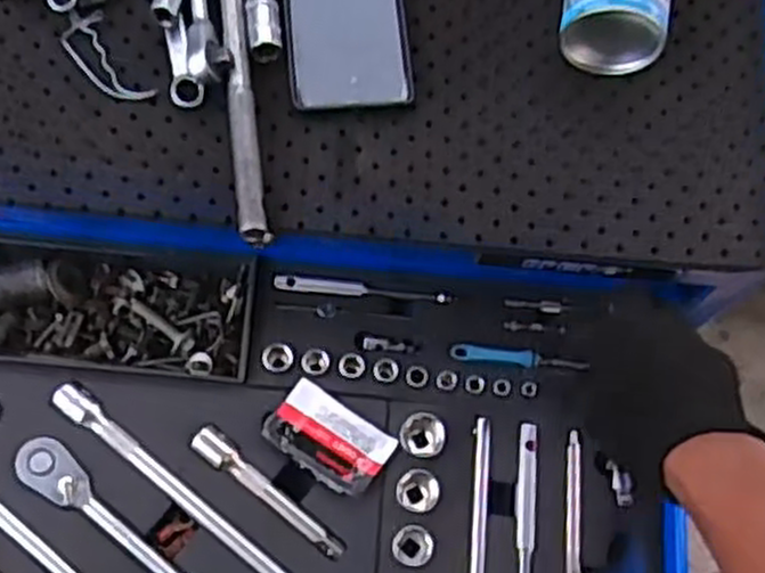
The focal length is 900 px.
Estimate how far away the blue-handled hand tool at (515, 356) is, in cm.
63.1
